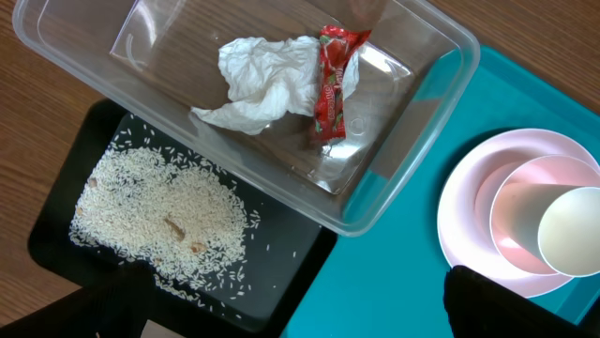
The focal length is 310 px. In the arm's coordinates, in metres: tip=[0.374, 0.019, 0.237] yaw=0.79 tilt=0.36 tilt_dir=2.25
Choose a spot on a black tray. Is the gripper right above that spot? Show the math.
Black tray: at (288, 231)
Spot straight below the gripper: (292, 192)
Offset right in the picture ≈ -0.004 m
Offset up in the picture ≈ -0.060 m
Picture right, in the arm's axes = (cos(yaw), sin(yaw)) = (cos(0.79), sin(0.79)) = (0.704, 0.710)
Picture up, in the arm's axes = (-sin(yaw), cos(yaw)) = (-0.710, 0.704)
Move = offset right × picture right + offset up × picture up = -0.004 × (0.704, 0.710) + (-0.060) × (-0.710, 0.704) = (0.040, -0.045) m
New position = tip + move = (0.374, 0.019) + (0.040, -0.045) = (0.414, -0.026) m
Length of the move = √(0.040² + (-0.045)²) = 0.060 m
Lined up (within 0.02 m)? 0.060 ≥ 0.02, so no
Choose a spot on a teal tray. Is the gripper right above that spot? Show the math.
Teal tray: at (373, 296)
Spot straight below the gripper: (292, 192)
Offset right in the picture ≈ 0.096 m
Offset up in the picture ≈ -0.138 m
Picture right, in the arm's axes = (cos(yaw), sin(yaw)) = (cos(0.79), sin(0.79)) = (0.704, 0.710)
Picture up, in the arm's axes = (-sin(yaw), cos(yaw)) = (-0.710, 0.704)
Move = offset right × picture right + offset up × picture up = 0.096 × (0.704, 0.710) + (-0.138) × (-0.710, 0.704) = (0.166, -0.029) m
New position = tip + move = (0.374, 0.019) + (0.166, -0.029) = (0.540, -0.010) m
Length of the move = √(0.166² + (-0.029)²) = 0.169 m
Lined up (within 0.02 m)? 0.169 ≥ 0.02, so no
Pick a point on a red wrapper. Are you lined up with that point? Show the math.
Red wrapper: at (342, 41)
Spot straight below the gripper: (292, 192)
Offset right in the picture ≈ 0.049 m
Offset up in the picture ≈ 0.139 m
Picture right, in the arm's axes = (cos(yaw), sin(yaw)) = (cos(0.79), sin(0.79)) = (0.704, 0.710)
Picture up, in the arm's axes = (-sin(yaw), cos(yaw)) = (-0.710, 0.704)
Move = offset right × picture right + offset up × picture up = 0.049 × (0.704, 0.710) + 0.139 × (-0.710, 0.704) = (-0.064, 0.133) m
New position = tip + move = (0.374, 0.019) + (-0.064, 0.133) = (0.310, 0.152) m
Length of the move = √((-0.064)² + 0.133²) = 0.148 m
Lined up (within 0.02 m)? 0.148 ≥ 0.02, so no
